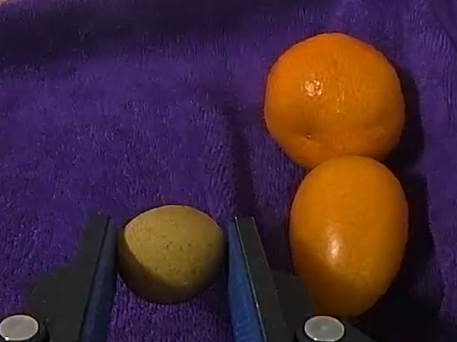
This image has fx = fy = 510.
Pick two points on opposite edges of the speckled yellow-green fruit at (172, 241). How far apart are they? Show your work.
Physical span ≈ 2.3 cm
Edges: (172, 205), (172, 304)
Span in pixels = 304 − 205 = 99 px
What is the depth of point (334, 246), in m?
0.11
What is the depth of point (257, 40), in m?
0.20
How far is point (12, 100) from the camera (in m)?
0.22
